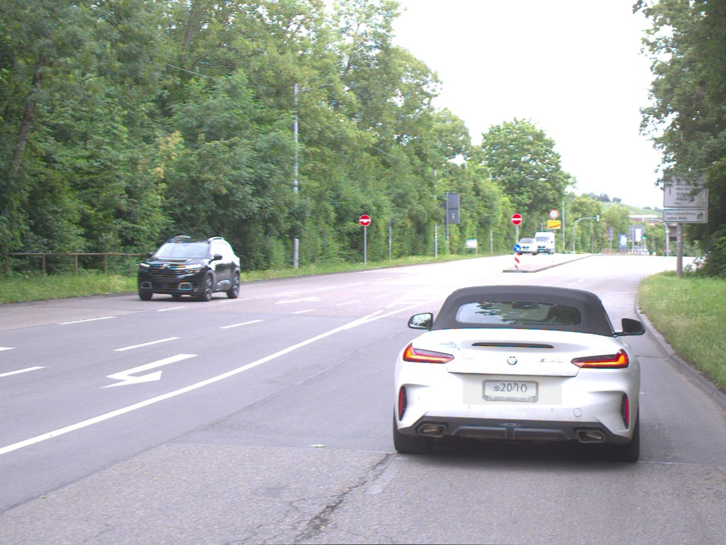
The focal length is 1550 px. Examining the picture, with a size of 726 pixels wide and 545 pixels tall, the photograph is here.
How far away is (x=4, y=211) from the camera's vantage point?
3885 centimetres

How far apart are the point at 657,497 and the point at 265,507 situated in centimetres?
263

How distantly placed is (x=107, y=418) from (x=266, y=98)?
53762mm

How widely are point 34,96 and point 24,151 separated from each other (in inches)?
87.7

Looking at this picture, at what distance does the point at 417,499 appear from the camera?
388 inches

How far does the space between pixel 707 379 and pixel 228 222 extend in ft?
127

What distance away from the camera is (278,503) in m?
9.52

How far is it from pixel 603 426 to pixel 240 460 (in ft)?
8.96

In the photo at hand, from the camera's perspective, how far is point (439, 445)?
427 inches

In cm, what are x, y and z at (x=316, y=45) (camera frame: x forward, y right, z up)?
(6801, -206, 986)

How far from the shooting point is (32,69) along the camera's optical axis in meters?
35.6

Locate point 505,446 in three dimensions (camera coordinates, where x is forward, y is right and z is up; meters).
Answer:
(10.76, 0.98, -1.19)

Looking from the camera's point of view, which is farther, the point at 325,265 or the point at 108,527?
the point at 325,265

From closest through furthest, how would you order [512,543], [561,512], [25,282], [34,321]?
1. [512,543]
2. [561,512]
3. [34,321]
4. [25,282]

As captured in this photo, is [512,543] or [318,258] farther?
[318,258]

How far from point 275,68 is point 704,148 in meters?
17.3

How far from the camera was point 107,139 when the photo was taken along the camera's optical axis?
156 feet

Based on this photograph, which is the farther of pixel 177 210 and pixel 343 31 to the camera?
pixel 343 31

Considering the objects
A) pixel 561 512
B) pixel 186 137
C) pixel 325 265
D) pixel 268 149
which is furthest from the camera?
pixel 325 265

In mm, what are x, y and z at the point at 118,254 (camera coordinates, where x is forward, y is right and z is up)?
(47024, -7402, 553)

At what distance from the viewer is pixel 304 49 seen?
6672 centimetres

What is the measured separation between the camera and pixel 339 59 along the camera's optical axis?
7597cm

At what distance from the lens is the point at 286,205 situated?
60591mm
